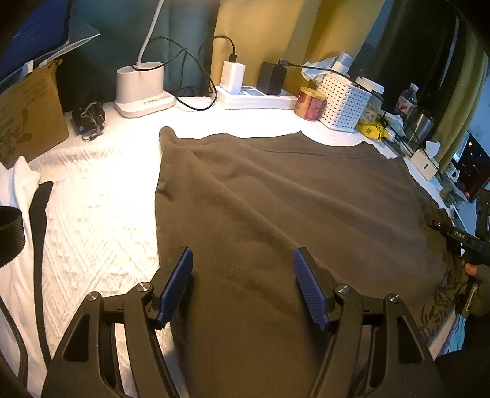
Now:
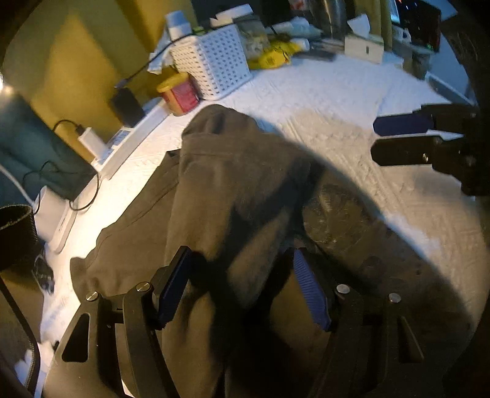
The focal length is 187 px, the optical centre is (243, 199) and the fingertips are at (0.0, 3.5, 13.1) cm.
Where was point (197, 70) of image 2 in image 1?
[334, 101]
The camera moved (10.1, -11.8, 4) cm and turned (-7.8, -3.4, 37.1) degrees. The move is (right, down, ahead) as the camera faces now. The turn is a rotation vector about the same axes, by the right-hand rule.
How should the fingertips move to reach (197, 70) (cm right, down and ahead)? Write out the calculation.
Match in image 1: (334, 101)
Lens distortion: too large to triangulate
Estimated depth: about 22.5 cm
Right of the camera: about -7.0 cm
Down from the camera: about -19.5 cm
From the fingertips = (right, down, depth) - fingertips = (-7.0, -19.5, 22.5) - (0.0, 3.5, 13.1) = (-7.0, -23.0, 9.4) cm
Is that point where the fingertips would close? no
